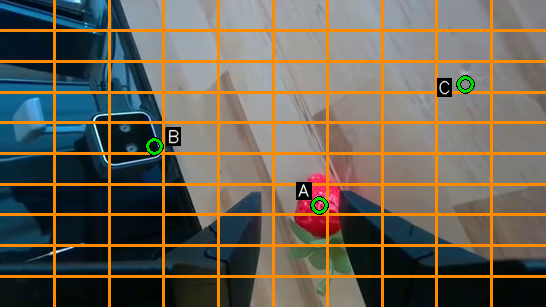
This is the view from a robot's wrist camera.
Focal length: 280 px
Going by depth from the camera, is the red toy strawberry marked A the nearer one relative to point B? yes
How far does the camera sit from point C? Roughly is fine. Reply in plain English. That's 102 mm.
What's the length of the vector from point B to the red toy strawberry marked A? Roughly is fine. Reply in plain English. 157 mm
